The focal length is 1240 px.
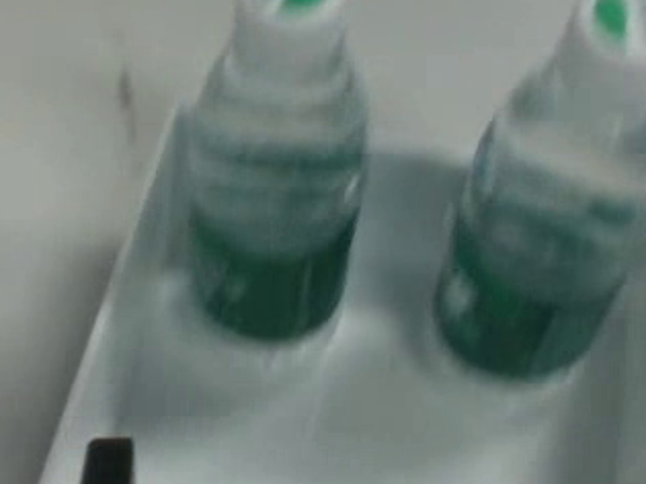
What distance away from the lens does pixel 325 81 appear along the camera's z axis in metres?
0.370

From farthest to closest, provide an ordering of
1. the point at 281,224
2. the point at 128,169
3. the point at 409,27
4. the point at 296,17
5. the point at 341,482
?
1. the point at 409,27
2. the point at 128,169
3. the point at 341,482
4. the point at 281,224
5. the point at 296,17

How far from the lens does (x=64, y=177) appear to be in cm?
53.5

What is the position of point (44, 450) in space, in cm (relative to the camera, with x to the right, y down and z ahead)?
(-10.6, 7.9, 46.3)

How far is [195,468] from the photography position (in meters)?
0.461

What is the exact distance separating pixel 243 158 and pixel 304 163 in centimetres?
1.9

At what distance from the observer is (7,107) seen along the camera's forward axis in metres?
0.554

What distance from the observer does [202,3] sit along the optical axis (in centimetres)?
59.9

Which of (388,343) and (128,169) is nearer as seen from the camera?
(388,343)

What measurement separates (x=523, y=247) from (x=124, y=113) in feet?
0.728

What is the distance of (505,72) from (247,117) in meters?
0.240

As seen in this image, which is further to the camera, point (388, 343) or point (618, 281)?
point (388, 343)

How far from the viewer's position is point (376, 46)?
59.1 centimetres

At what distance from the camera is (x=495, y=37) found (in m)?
0.599

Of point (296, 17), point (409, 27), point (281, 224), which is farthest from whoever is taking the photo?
point (409, 27)

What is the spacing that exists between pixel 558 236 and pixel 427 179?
81mm

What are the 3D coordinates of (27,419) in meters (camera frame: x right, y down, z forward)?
(-0.113, 0.069, 0.469)

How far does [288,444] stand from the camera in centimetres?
47.0

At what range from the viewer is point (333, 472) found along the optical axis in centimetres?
46.5

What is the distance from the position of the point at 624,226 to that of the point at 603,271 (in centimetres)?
2.3

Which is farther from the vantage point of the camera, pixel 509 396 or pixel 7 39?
pixel 7 39

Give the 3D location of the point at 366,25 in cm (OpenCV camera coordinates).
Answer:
(2.0, -10.3, 59.8)

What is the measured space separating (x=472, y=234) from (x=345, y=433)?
0.099 m
